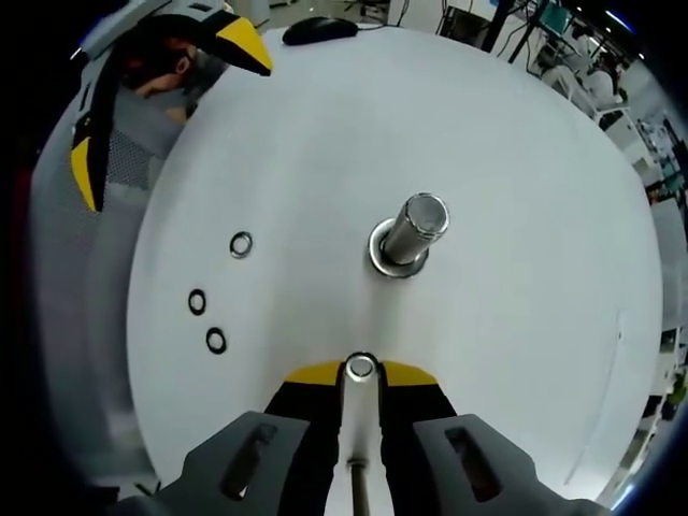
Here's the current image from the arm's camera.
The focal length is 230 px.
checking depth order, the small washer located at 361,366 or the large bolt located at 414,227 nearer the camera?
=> large bolt
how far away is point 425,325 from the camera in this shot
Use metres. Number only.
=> 0.14
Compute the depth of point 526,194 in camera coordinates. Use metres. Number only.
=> 0.16
